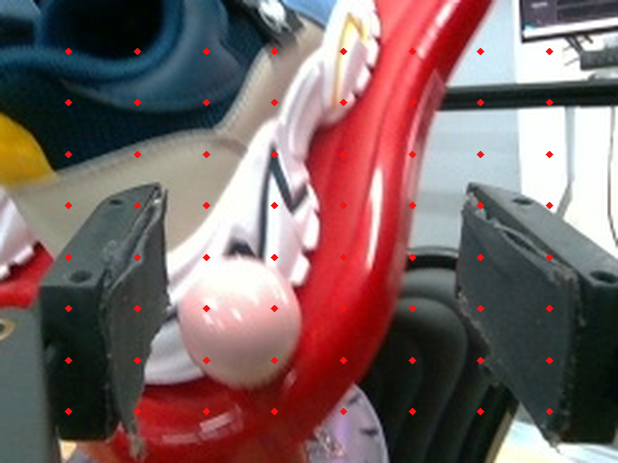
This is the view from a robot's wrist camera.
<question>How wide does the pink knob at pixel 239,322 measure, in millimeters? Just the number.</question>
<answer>29</answer>
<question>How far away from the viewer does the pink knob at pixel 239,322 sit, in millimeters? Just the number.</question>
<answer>128</answer>
